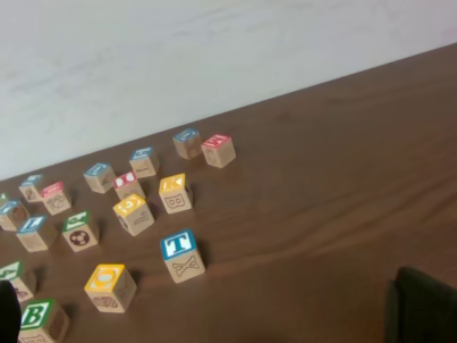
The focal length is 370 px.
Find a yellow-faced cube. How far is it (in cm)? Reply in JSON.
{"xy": [110, 289], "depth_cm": 30.8}
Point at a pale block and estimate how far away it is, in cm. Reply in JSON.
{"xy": [44, 318], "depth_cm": 30.2}
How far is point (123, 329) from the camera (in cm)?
30.6
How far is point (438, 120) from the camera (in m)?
0.413
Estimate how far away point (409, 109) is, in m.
0.451
